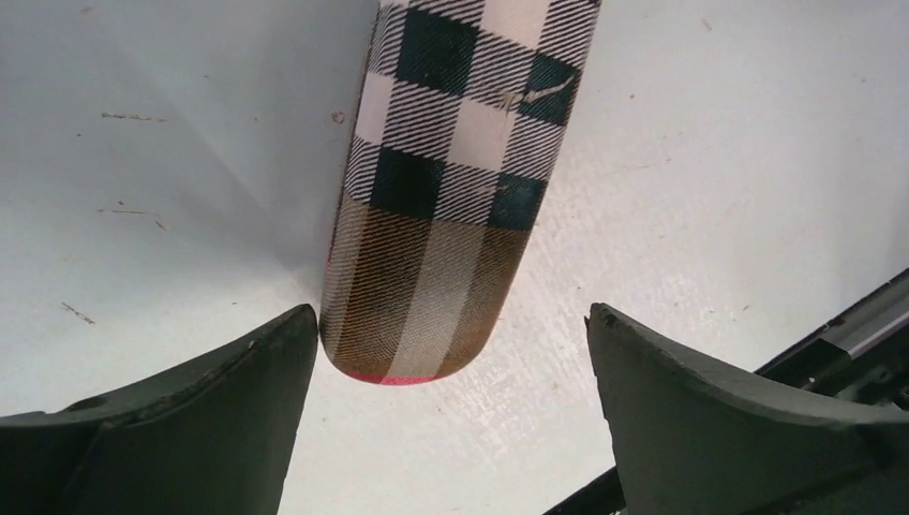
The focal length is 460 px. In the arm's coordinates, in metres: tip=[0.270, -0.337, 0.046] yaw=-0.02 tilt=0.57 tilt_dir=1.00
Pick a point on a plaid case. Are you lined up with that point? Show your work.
Plaid case: pixel (450, 215)
Spot straight below the gripper: (452, 314)
Gap right in the picture ≈ -0.002 m
Gap up in the picture ≈ 0.035 m
Picture right, in the arm's axes = (cos(yaw), sin(yaw)) = (cos(-0.02), sin(-0.02)) = (1.000, -0.020)
Picture up, in the arm's axes = (-sin(yaw), cos(yaw)) = (0.020, 1.000)
Move = gap right * picture right + gap up * picture up = -0.002 * (1.000, -0.020) + 0.035 * (0.020, 1.000) = (-0.001, 0.035) m
Goal = tip + move = (0.270, -0.337) + (-0.001, 0.035) = (0.269, -0.302) m
Distance to move = sqrt((-0.001)^2 + 0.035^2) = 0.035 m
Lined up (within 0.02 m)? 0.035 >= 0.02, so no
